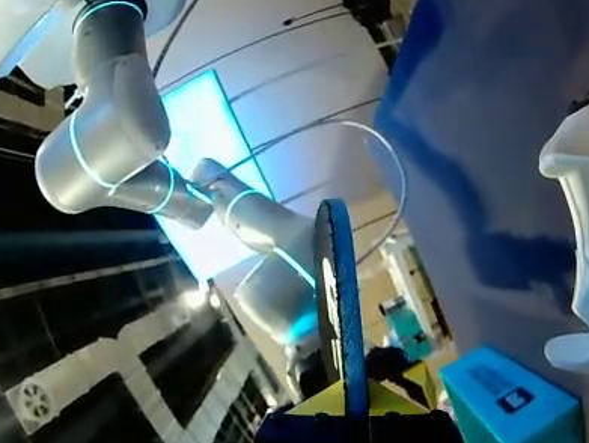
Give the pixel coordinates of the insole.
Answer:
[341, 288]

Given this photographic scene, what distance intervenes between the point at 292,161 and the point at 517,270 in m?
1.89

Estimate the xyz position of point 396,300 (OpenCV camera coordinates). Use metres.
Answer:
(0.622, 0.484, 1.836)

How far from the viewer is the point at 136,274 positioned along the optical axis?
4974 mm

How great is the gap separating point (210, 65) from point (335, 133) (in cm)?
109.8

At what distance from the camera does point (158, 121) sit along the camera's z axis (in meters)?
0.35

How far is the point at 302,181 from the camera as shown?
221.1cm

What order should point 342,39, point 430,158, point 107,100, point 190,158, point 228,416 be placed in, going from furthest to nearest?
point 228,416, point 342,39, point 190,158, point 430,158, point 107,100

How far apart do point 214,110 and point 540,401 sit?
1.70 metres

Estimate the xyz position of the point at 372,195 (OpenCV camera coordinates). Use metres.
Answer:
(0.551, -0.193, 2.217)

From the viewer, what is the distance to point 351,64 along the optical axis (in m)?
2.12

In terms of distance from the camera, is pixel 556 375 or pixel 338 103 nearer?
pixel 556 375

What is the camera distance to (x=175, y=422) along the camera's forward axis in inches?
156.47

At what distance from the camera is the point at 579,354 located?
0.10 m

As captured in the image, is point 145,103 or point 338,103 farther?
point 338,103

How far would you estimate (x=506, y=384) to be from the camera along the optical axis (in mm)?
429

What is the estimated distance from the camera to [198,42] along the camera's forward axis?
2135 millimetres

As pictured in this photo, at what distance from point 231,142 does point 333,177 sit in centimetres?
84.4
